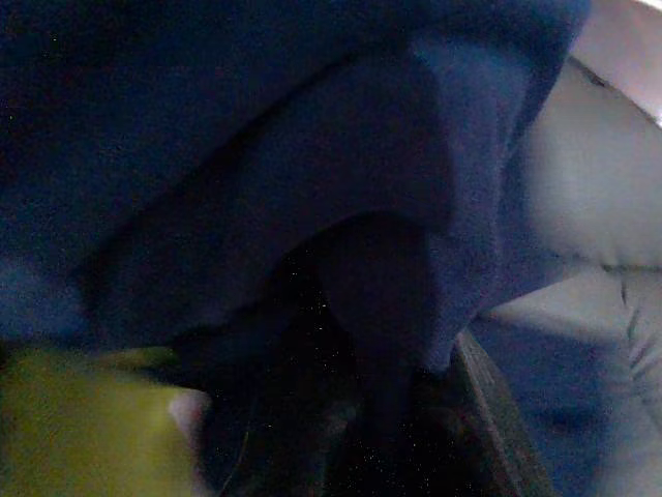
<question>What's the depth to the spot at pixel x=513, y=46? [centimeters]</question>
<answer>Maybe 6.2 cm.</answer>
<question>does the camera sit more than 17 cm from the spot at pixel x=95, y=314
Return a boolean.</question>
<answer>false</answer>
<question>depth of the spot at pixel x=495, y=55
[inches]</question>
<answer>Around 2.4 in.</answer>
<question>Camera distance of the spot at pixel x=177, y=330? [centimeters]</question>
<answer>That's 7.8 cm.</answer>
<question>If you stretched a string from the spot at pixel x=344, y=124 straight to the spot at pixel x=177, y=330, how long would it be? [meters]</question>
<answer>0.050 m or so.</answer>
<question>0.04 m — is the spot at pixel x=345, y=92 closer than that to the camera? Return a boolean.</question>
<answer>false</answer>
